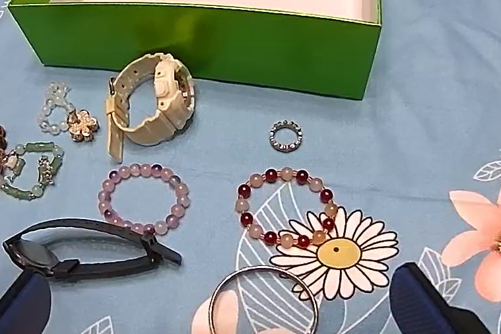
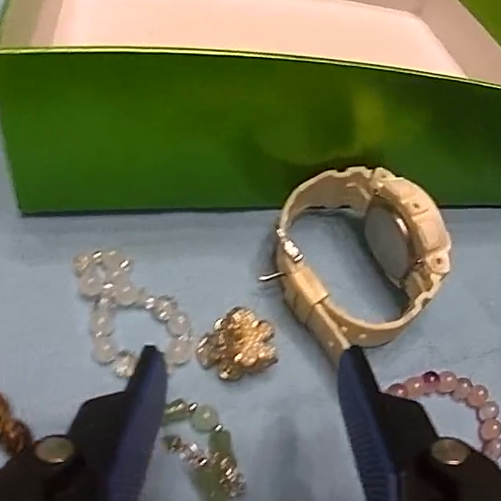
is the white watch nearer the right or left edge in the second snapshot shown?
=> right
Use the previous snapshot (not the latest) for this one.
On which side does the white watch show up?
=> left
